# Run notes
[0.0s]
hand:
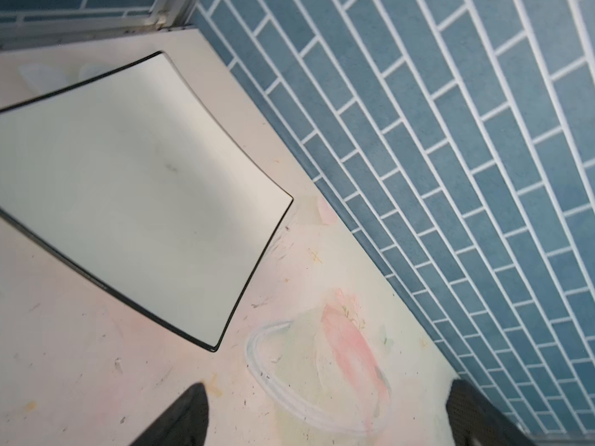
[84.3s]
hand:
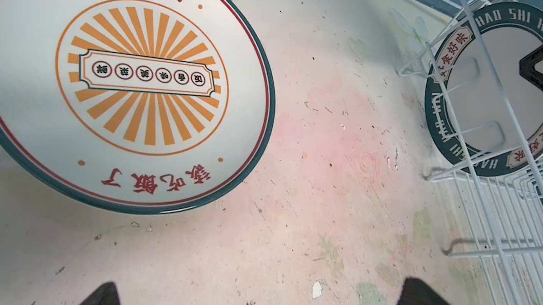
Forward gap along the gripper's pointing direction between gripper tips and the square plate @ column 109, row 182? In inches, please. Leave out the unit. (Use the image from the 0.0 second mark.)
7.1
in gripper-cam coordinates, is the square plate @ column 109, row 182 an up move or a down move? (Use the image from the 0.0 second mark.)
up
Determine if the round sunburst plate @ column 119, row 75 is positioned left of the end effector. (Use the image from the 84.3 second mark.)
Yes.
